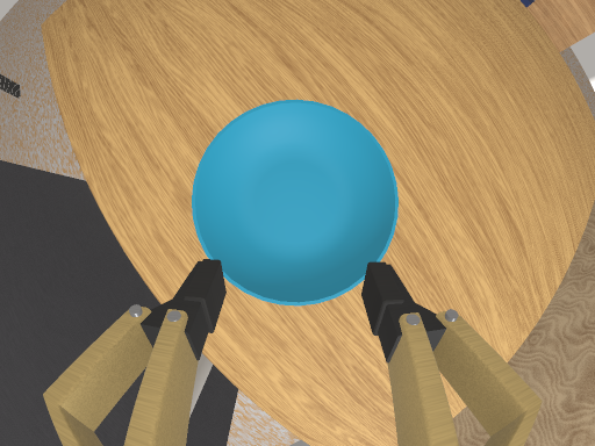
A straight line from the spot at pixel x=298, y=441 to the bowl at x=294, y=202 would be 1.487 metres long.
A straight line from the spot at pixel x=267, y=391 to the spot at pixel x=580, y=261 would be 0.722 metres long.
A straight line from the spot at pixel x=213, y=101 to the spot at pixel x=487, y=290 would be 0.367 metres long.
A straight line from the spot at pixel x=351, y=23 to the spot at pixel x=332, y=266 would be 0.271 metres long.
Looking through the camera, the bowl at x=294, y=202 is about 0.218 metres away.
